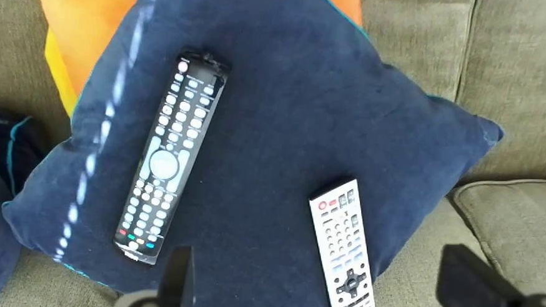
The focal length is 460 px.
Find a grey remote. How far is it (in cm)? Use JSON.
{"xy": [343, 262], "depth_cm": 46.4}
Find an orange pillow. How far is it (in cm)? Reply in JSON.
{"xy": [92, 24], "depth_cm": 51.9}
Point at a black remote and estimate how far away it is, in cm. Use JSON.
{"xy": [169, 161], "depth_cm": 40.5}
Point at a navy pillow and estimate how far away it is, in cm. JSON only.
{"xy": [261, 137], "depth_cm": 42.2}
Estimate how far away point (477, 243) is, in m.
0.751
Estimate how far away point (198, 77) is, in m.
0.382
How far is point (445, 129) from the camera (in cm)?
47.7
